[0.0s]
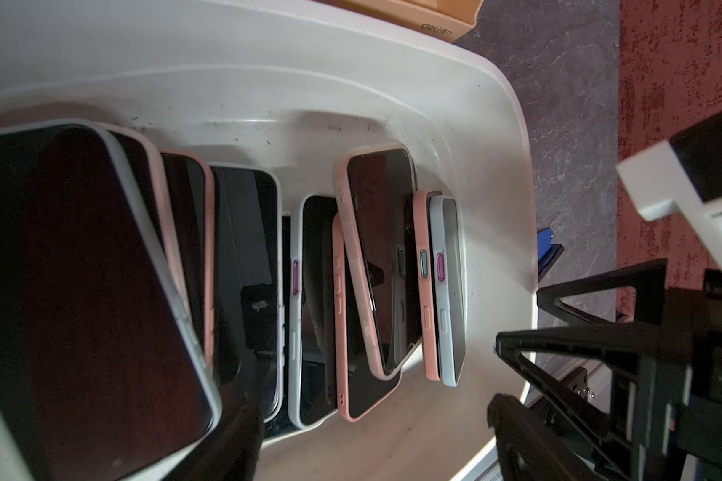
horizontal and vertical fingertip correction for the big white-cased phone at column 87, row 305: 12.9 centimeters to the left and 1.1 centimeters up
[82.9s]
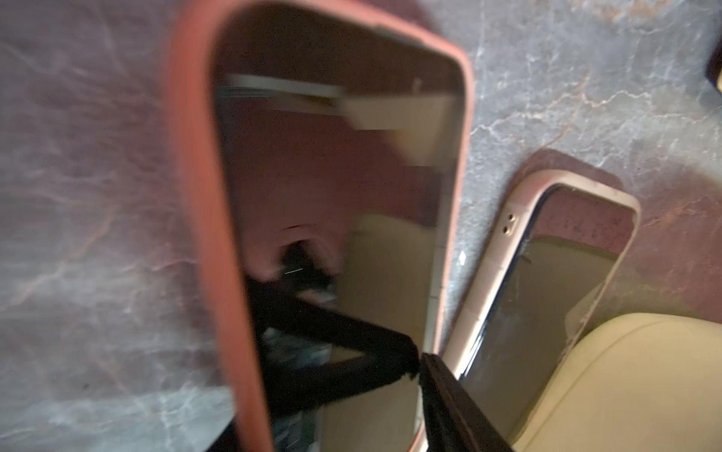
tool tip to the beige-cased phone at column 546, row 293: 9.0 centimeters
